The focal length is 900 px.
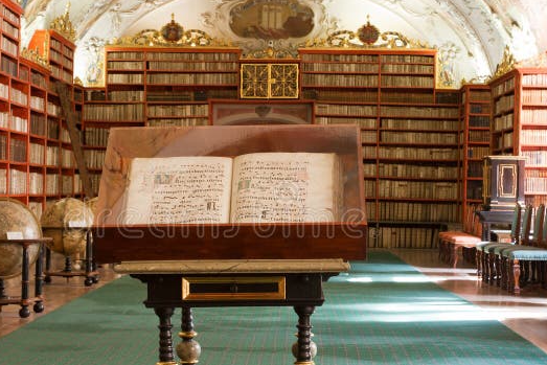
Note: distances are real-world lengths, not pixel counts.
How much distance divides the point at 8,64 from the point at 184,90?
6.78 metres

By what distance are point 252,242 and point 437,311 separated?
709 centimetres

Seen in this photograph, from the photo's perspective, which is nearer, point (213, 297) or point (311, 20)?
point (213, 297)

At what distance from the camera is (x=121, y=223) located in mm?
3947

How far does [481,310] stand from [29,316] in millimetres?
5196

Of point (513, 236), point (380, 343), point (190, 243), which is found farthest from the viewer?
point (513, 236)

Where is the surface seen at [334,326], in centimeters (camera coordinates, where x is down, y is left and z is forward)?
(148, -62, 920)

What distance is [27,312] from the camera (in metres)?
9.53

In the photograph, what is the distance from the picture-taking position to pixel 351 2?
22.8 meters

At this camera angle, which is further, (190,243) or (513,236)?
(513,236)

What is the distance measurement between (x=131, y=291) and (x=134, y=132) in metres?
8.19

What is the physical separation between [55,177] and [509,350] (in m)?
13.7

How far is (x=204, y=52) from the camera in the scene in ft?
73.3

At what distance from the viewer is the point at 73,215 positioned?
12646 millimetres

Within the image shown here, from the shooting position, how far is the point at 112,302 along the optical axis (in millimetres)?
11006

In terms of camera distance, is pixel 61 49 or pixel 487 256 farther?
pixel 61 49

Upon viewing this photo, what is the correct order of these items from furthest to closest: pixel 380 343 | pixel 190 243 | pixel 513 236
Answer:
1. pixel 513 236
2. pixel 380 343
3. pixel 190 243

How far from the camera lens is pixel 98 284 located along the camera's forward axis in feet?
42.8

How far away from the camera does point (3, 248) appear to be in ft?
31.3

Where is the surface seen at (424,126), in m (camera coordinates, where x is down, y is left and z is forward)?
(-1.39, -3.72, 22.53)

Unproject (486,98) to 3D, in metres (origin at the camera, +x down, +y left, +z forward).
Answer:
(-1.98, -5.05, 21.72)

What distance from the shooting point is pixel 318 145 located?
167 inches

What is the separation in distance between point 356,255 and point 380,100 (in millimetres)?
18789
